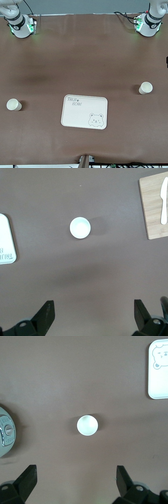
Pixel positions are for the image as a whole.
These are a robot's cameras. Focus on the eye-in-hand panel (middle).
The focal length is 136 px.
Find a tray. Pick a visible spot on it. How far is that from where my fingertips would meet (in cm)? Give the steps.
Where the fingertips would meet: pixel (94, 301), depth ≈ 16.4 cm
Tray: pixel (2, 239), depth ≈ 59.7 cm
Forward = object depth - fingertip depth = 59.7 - 16.4 = 43.3 cm
Right of the fingertips ≈ -43.5 cm
Down from the fingertips ≈ -11.6 cm
Straight-line distance = √(forward² + right² + down²) = √(43.3² + (-43.5)² + (-11.6)²) = 62.5 cm
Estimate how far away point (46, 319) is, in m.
0.128
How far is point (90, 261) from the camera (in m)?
0.593
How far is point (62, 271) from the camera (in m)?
0.609
